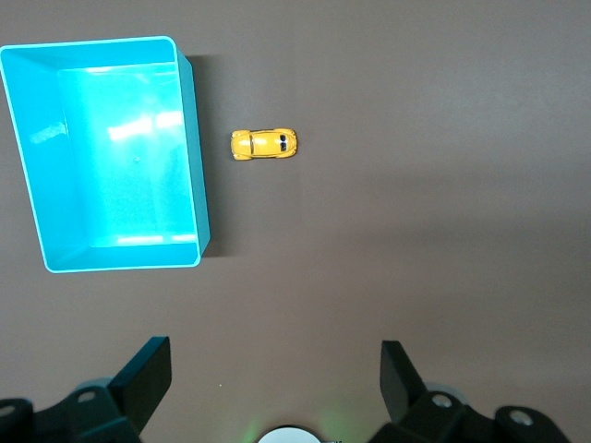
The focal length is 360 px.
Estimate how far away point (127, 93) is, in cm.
57.8
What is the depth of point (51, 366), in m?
0.693
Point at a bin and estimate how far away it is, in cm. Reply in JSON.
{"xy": [196, 157], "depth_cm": 55.9}
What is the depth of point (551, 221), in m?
0.620
